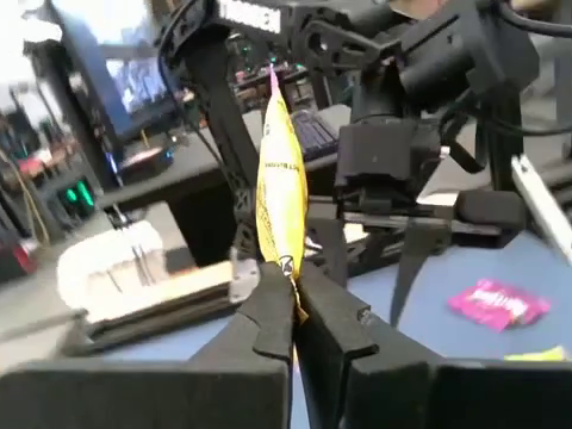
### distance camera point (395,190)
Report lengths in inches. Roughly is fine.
11 inches

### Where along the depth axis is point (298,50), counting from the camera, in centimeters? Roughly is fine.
33 centimeters

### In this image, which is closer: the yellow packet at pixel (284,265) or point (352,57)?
The yellow packet at pixel (284,265)

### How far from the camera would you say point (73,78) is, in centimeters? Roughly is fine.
89 centimeters

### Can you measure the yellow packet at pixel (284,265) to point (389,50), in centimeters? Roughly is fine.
24 centimeters

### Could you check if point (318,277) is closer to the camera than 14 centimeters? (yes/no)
Yes

